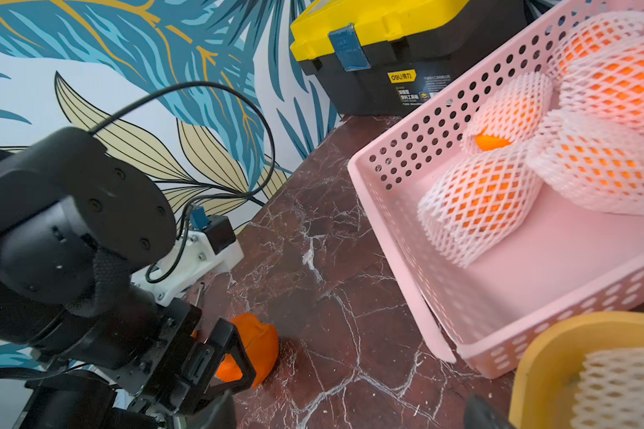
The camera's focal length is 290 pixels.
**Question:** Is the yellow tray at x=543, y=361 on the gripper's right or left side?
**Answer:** right

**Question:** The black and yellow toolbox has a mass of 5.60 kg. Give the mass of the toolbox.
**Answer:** 5.60 kg

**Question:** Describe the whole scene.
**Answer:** A black robot arm with a gripper reaches toward an orange object on a dark reddish-brown marbled surface. To the right, a pink basket holds orange items wrapped in white foam netting, with part of a yellow container below it. A black and yellow toolbox stands at the back, near a covering patterned with blue and cream leaves.

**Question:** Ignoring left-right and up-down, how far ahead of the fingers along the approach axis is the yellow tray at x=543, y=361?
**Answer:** 5.8 cm

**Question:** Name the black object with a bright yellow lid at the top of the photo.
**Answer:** A toolbox

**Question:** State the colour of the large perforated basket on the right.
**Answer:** The large basket is pink.

